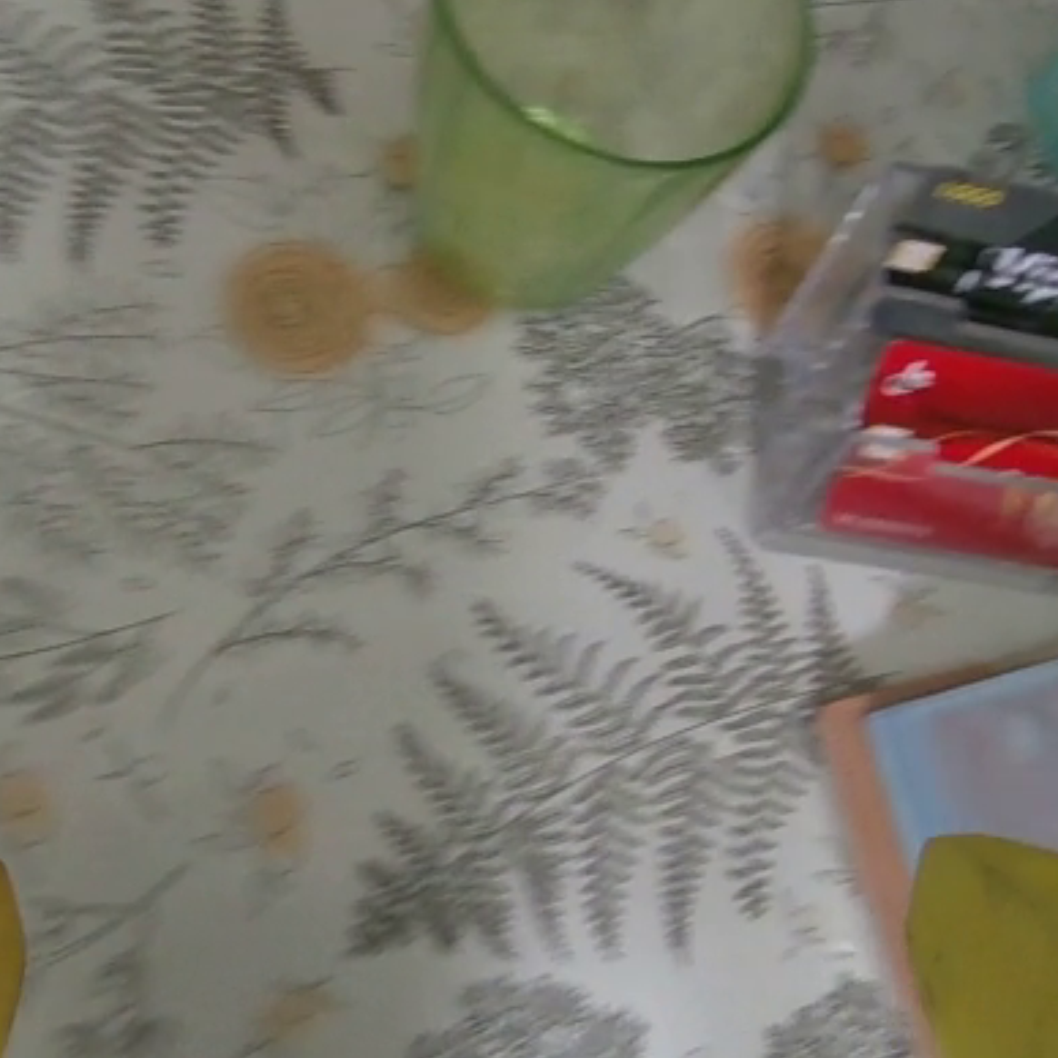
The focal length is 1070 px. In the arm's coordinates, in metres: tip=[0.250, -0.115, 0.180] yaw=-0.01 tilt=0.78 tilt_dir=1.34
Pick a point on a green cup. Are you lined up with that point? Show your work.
Green cup: pixel (612, 77)
Going straight down, the gripper lands at: (310, 870)
Gap right in the image ≈ 0.073 m
Gap up in the image ≈ 0.205 m
Image right, in the arm's axes = (cos(yaw), sin(yaw)) = (cos(-0.01), sin(-0.01)) = (1.000, -0.010)
Image up, in the arm's axes = (-sin(yaw), cos(yaw)) = (0.010, 1.000)
Move = gap right × image right + gap up × image up = 0.073 × (1.000, -0.010) + 0.205 × (0.010, 1.000) = (0.075, 0.204) m
Target = tip + move = (0.250, -0.115) + (0.075, 0.204) = (0.325, 0.089) m
Length of the move = √(0.075² + 0.204²) = 0.217 m
Lined up (within 0.02 m)? 0.217 ≥ 0.02, so no
